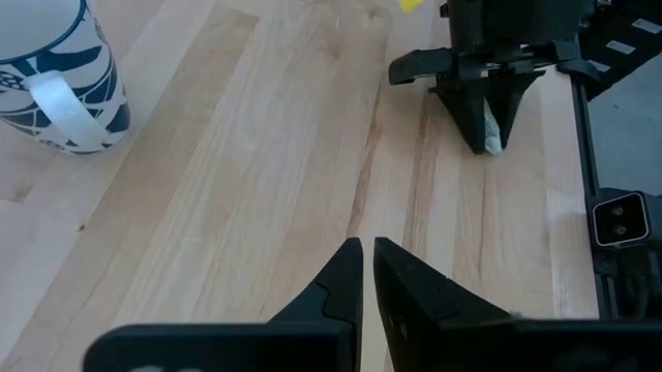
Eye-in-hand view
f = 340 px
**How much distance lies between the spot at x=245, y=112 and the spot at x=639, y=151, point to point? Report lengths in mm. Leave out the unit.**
1868

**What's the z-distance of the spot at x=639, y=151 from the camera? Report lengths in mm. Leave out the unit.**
1482

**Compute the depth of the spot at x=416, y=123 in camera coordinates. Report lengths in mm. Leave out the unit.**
340

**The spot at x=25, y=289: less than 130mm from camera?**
no

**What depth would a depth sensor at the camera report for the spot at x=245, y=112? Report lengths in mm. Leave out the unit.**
306

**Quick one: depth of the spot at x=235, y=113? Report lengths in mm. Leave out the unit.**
303

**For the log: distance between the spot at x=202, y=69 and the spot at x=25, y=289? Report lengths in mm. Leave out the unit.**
219

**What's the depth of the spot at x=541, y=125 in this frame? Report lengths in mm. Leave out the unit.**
374

